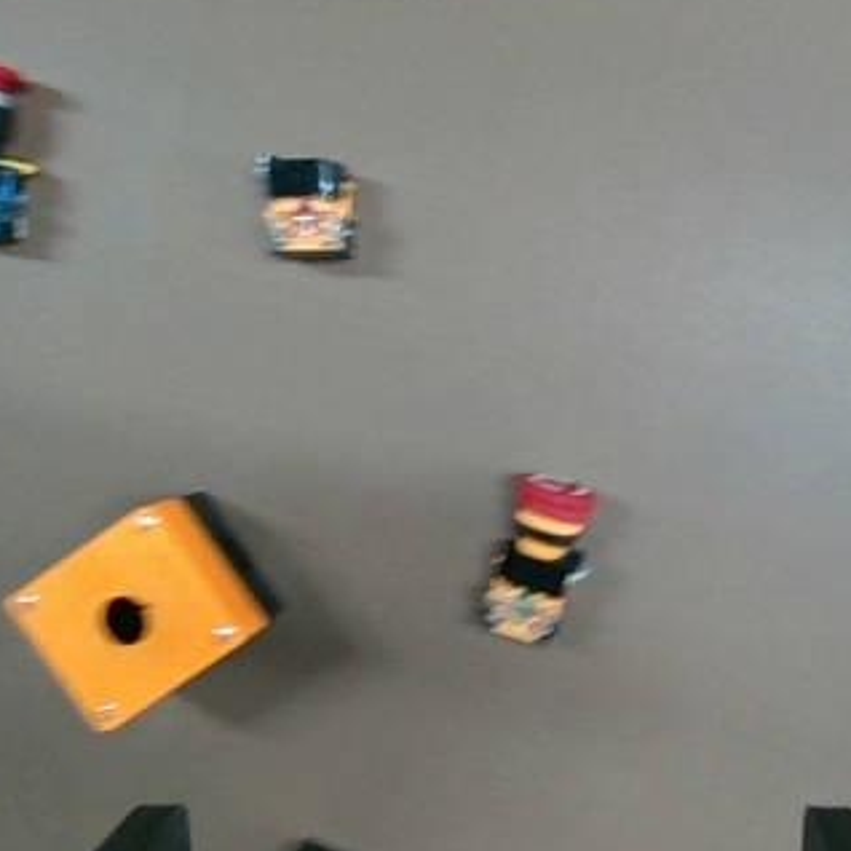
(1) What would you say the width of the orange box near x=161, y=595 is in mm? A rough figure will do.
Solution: 96 mm
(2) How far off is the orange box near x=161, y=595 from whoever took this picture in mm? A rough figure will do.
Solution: 441 mm
